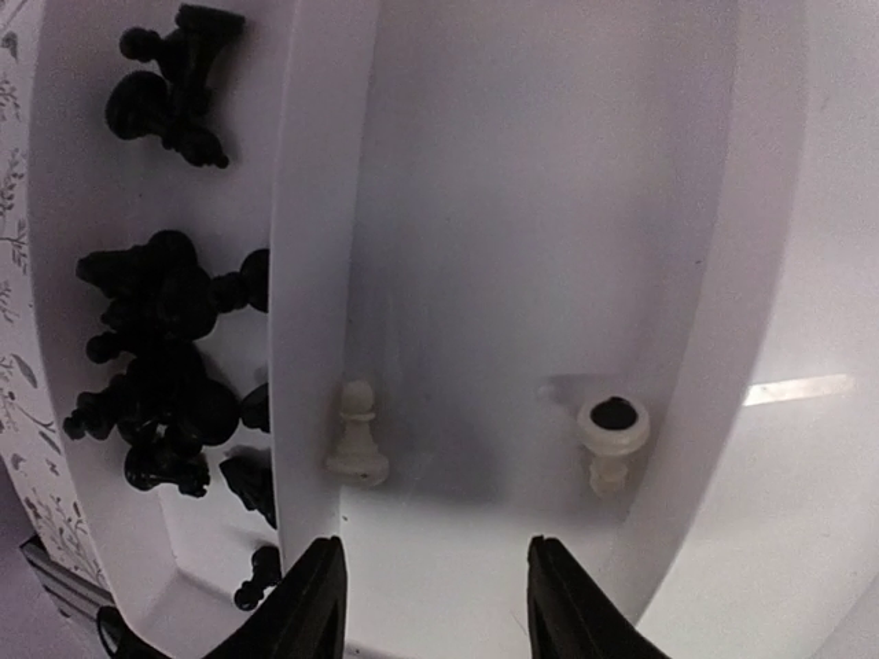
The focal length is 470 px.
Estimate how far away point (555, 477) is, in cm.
10.8
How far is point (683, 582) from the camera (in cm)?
10.8
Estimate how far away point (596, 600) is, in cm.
6.5
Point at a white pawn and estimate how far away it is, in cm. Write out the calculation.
Position in the image: (355, 460)
Endpoints: (357, 380), (357, 485)
Span in the image = 485 - 380 = 105 px
Physical span: about 2.6 cm
Distance from the camera = focal length * physical span / span in the image = 470 * 2.6 / 105 = 11.6 cm
